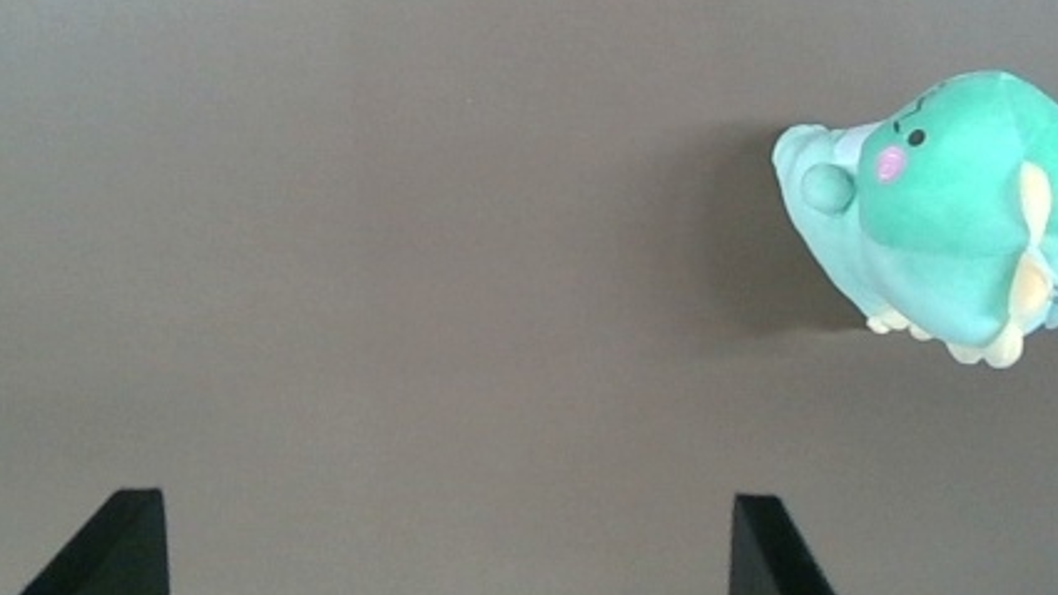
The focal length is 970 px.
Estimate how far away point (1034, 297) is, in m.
0.403
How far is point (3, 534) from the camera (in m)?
0.614
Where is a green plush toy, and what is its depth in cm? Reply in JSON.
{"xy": [954, 215], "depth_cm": 41.2}
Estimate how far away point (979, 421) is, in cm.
60.5
